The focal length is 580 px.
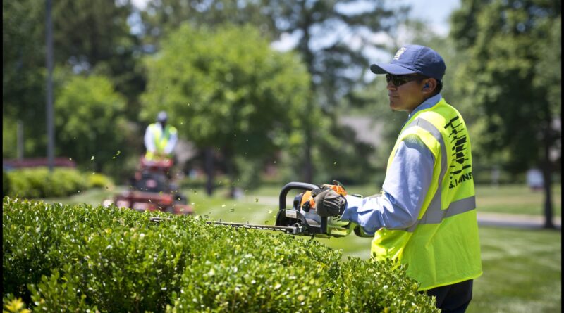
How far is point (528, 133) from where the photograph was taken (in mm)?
23719

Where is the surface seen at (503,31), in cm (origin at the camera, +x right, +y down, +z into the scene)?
(924, -523, 2438)

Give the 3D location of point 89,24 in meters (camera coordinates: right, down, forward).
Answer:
(-14.56, -10.01, 44.16)

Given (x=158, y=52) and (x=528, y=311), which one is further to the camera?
(x=158, y=52)

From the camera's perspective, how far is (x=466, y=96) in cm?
2775

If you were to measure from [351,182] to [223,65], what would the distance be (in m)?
20.9

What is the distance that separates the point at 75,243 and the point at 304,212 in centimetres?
126

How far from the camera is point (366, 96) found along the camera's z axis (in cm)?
4000

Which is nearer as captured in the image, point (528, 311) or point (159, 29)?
point (528, 311)

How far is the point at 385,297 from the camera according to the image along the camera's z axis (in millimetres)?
2666

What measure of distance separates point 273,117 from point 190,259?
2456 centimetres

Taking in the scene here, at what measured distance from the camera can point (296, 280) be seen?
8.30ft

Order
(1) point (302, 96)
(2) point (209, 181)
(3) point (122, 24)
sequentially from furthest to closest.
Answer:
1. (3) point (122, 24)
2. (2) point (209, 181)
3. (1) point (302, 96)

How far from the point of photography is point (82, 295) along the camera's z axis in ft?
8.89

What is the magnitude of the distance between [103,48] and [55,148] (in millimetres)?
9005

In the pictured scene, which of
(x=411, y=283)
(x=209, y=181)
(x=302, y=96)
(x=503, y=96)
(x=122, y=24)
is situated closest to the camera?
(x=411, y=283)

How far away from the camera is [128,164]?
42.0m

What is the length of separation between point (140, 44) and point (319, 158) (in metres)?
19.2

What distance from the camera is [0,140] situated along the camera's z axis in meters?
3.83

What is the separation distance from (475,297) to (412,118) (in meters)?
6.50

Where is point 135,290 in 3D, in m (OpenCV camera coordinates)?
(-0.68, 0.63, 2.72)

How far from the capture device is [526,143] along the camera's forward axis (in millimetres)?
23688

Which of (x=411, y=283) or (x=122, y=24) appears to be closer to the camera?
(x=411, y=283)
